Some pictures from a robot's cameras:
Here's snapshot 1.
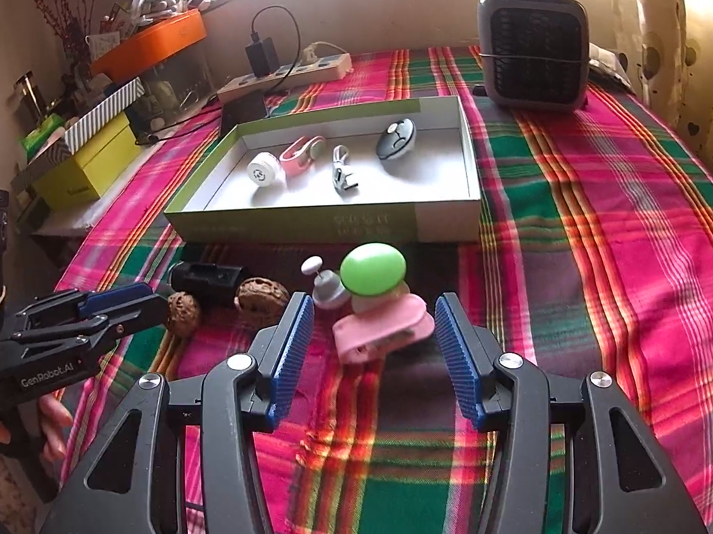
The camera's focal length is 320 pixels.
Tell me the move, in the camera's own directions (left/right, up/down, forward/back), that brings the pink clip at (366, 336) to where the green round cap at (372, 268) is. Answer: Right by 3 mm, then up by 29 mm, then forward by 17 mm
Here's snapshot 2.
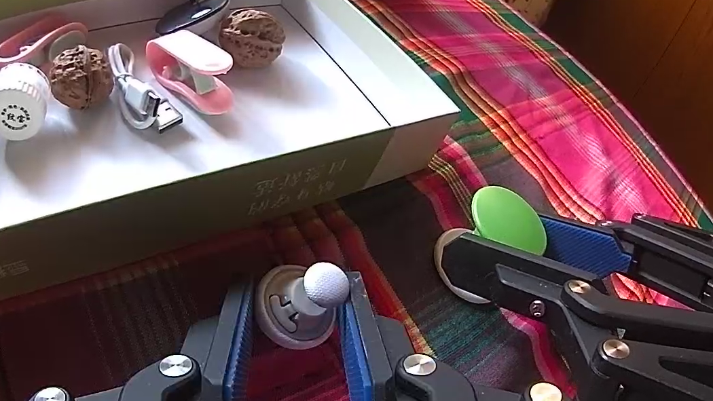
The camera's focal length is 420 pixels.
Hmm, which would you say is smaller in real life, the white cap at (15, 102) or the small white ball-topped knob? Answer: The small white ball-topped knob
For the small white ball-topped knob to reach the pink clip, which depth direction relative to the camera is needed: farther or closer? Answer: Farther
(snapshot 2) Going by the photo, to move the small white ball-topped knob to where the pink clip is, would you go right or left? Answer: Left
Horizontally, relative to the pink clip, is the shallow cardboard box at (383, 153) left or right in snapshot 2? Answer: Right
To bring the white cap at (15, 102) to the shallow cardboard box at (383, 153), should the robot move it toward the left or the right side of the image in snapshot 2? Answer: Right
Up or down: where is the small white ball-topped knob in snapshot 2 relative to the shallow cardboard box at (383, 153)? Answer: Down
